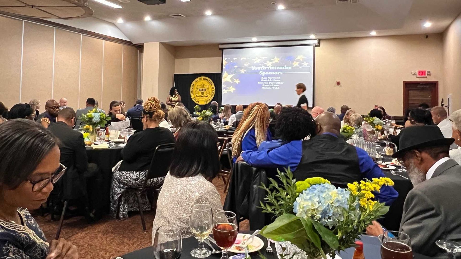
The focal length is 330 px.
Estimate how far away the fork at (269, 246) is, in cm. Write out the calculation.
Opposite edges: (269, 238), (267, 252)
Real span ≈ 5.3 cm
Apparent span = √((269 - 267)² + (252 - 238)²) = 14 px
Distance = focal length · real span / apparent span = 330 · 5.3 / 14 = 124.9 cm
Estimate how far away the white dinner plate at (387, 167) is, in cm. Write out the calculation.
Opposite edges: (380, 167), (396, 167)
Real span ≈ 15.1 cm
Apparent span = 396 - 380 = 16 px
Distance = focal length · real span / apparent span = 330 · 15.1 / 16 = 311.4 cm
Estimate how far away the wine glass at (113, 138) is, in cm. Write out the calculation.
Opposite edges: (114, 129), (114, 146)
Real span ≈ 23.7 cm
Apparent span = 146 - 129 = 17 px
Distance = focal length · real span / apparent span = 330 · 23.7 / 17 = 460.1 cm
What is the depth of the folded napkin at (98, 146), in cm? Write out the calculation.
Opposite edges: (90, 146), (108, 144)
Real span ≈ 21.7 cm
Apparent span = √((108 - 90)² + (146 - 144)²) = 18 px
Distance = focal length · real span / apparent span = 330 · 21.7 / 18 = 397.8 cm
